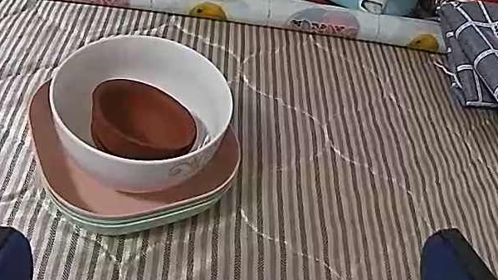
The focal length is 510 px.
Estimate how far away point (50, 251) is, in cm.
31.3
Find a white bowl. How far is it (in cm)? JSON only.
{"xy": [153, 60], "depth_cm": 37.4}
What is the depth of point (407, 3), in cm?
57.9
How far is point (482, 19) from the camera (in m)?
0.518
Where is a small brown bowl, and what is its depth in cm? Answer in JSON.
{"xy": [140, 120], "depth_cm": 34.4}
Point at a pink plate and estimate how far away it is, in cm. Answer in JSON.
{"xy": [70, 184], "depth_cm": 33.4}
